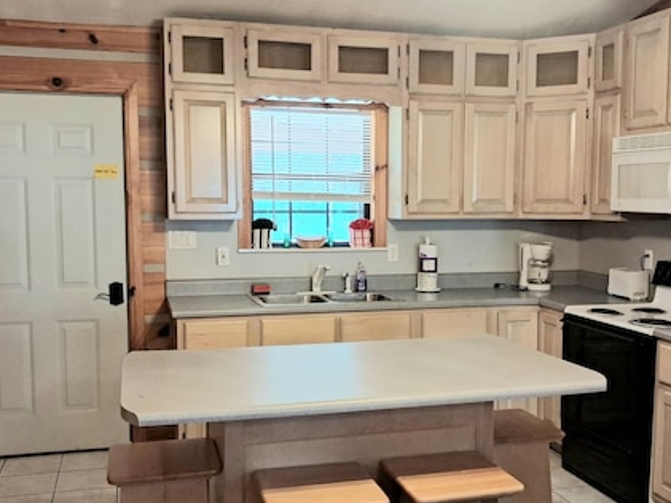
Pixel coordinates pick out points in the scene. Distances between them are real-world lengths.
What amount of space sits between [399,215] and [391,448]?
7.44ft

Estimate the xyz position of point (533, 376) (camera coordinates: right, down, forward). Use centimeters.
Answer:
(64, 40, 245)

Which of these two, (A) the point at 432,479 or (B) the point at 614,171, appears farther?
(B) the point at 614,171

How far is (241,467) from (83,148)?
2.58m

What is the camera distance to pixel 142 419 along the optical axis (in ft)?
6.56

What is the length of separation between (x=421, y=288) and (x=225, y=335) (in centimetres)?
134

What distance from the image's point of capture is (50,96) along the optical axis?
13.9 feet

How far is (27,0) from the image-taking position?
3970mm

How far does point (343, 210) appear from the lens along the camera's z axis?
4.79m

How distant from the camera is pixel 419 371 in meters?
2.52

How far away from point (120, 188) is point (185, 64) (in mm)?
789

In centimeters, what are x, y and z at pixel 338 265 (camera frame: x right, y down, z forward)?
(2, 8, 470)

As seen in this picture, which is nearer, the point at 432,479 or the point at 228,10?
the point at 432,479

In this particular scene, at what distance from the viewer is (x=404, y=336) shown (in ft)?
13.8

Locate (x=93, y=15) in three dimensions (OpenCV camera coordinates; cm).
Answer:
(-127, -124, 413)

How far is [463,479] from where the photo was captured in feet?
7.22

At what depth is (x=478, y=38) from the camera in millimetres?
4485

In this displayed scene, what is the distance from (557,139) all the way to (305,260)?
165 cm

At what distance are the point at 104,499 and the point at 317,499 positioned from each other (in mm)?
2038

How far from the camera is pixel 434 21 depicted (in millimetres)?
4409
